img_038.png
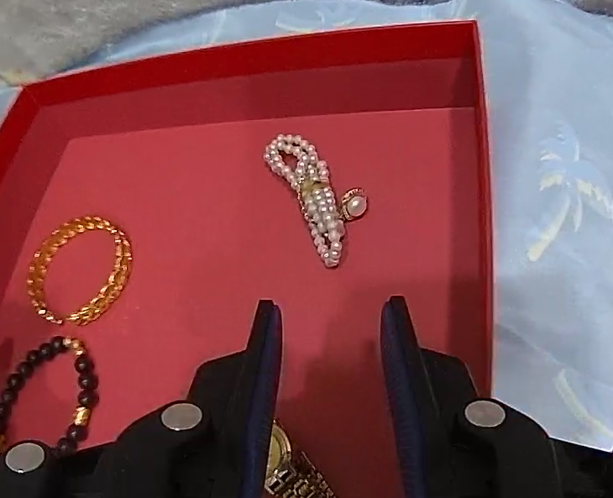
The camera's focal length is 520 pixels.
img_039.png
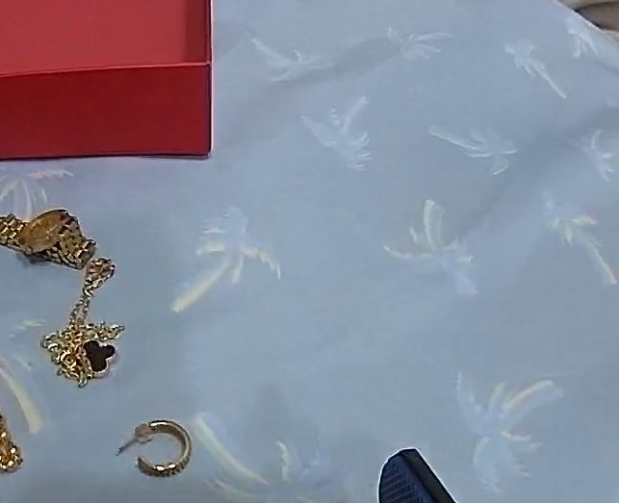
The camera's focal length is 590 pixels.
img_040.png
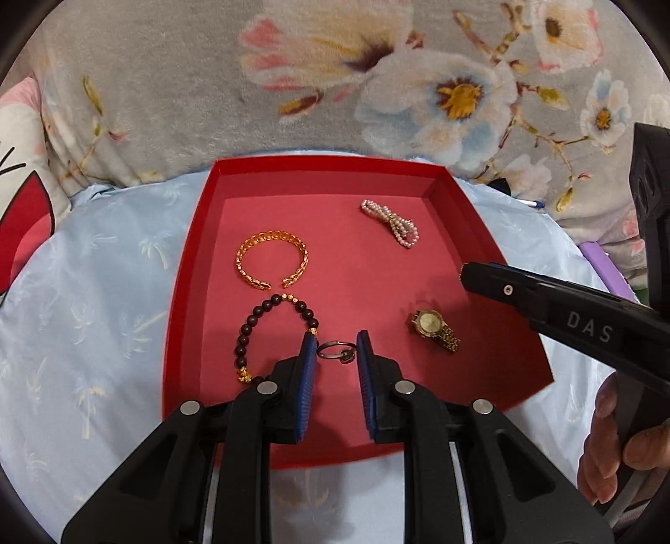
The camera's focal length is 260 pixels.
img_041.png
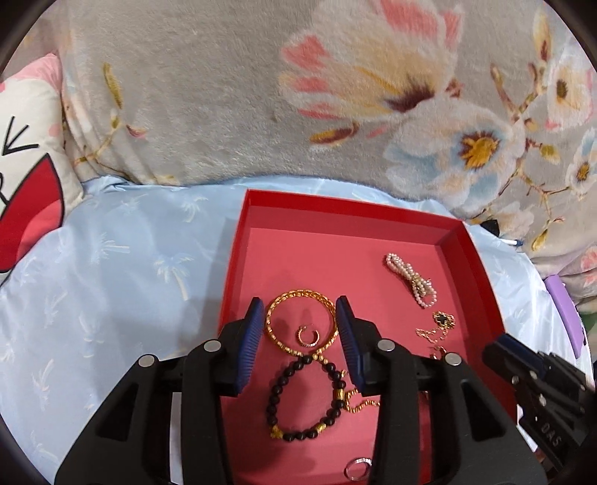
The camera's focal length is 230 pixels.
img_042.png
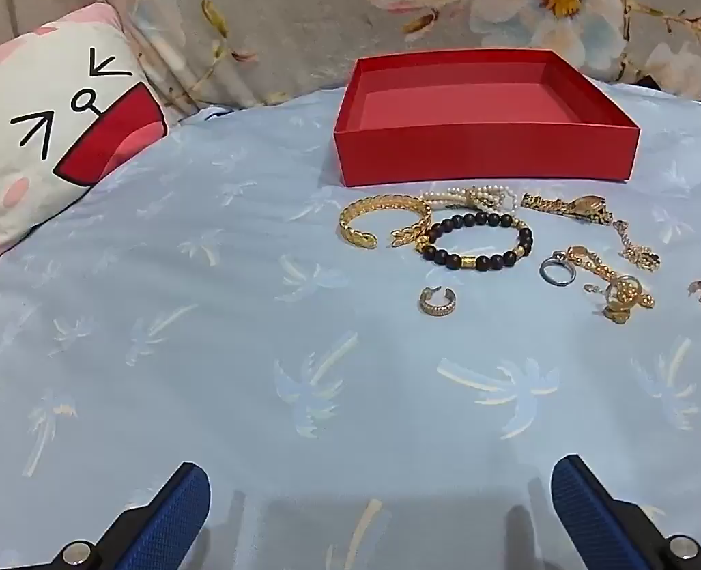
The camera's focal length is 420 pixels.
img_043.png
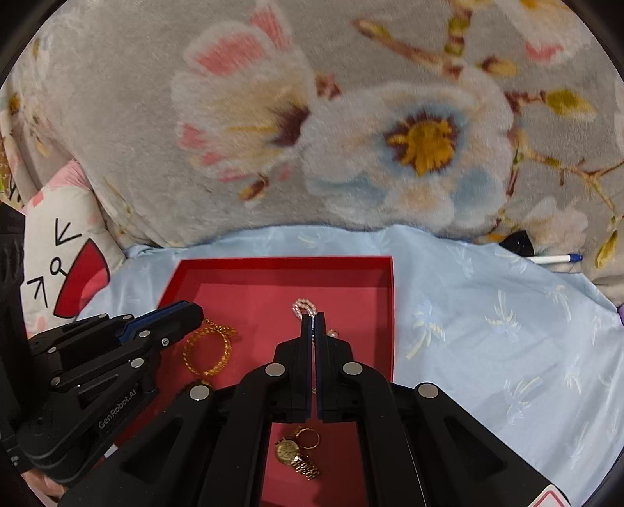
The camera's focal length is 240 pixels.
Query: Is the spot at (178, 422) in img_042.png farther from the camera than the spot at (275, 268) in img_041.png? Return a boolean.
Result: False
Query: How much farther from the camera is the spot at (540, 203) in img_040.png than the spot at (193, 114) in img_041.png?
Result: 16.2 centimeters
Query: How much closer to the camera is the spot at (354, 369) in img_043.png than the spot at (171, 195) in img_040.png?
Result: 18.3 centimeters
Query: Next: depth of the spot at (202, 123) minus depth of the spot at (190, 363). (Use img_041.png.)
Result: Roughly 16.5 centimeters
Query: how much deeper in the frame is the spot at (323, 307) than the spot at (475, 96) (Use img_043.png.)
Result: Roughly 11.3 centimeters
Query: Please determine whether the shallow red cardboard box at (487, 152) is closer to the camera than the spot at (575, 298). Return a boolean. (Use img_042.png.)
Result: False
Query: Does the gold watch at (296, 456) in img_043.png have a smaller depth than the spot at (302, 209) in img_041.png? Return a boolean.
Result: True
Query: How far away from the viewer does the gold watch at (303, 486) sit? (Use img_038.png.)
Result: Roughly 16.1 centimeters
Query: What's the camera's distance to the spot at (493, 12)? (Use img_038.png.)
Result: Roughly 22.5 centimeters
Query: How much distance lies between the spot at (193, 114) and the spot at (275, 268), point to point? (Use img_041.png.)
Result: Roughly 20.1 centimeters
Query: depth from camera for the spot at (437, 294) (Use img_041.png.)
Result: Roughly 20.8 centimeters
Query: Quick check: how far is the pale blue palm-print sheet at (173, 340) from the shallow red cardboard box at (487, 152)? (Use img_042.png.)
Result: Roughly 24.9 centimeters
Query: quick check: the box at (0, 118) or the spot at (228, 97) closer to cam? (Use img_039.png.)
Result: The box at (0, 118)
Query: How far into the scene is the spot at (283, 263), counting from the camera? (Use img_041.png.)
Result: Roughly 20.9 centimeters
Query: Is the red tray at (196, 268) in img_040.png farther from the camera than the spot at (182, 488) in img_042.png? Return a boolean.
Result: True
